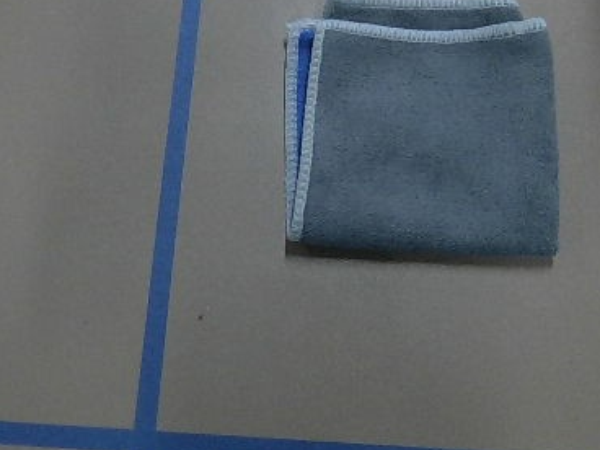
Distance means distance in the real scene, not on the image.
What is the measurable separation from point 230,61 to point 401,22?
8.9 cm

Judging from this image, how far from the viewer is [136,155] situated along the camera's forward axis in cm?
37.1

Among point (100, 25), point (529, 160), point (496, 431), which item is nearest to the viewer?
point (496, 431)

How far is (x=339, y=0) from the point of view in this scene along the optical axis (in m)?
0.38

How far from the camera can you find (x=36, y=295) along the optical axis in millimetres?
350

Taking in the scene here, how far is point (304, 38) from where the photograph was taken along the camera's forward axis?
0.38 m

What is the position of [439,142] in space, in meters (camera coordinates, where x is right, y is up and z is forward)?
(0.066, 0.040, 0.365)

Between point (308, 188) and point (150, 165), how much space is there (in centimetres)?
8.1

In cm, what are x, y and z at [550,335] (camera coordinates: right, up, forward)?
(11.3, -5.0, 35.2)

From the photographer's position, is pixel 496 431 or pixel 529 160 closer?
pixel 496 431

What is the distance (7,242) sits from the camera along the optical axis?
0.36 m

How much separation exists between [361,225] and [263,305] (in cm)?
5.9

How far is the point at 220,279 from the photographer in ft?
1.16

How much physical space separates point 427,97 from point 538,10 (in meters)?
0.08

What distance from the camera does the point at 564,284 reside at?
1.177 feet

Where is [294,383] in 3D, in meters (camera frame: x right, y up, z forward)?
(-0.003, -0.072, 0.342)

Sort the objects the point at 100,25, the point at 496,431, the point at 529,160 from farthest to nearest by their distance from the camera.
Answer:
1. the point at 100,25
2. the point at 529,160
3. the point at 496,431

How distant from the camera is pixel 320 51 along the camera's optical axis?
0.37 m

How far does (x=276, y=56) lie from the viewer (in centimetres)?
38.8

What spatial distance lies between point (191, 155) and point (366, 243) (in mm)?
97

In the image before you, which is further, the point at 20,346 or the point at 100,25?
the point at 100,25

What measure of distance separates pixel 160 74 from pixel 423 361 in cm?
19.2

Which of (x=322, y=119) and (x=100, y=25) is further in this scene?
(x=100, y=25)
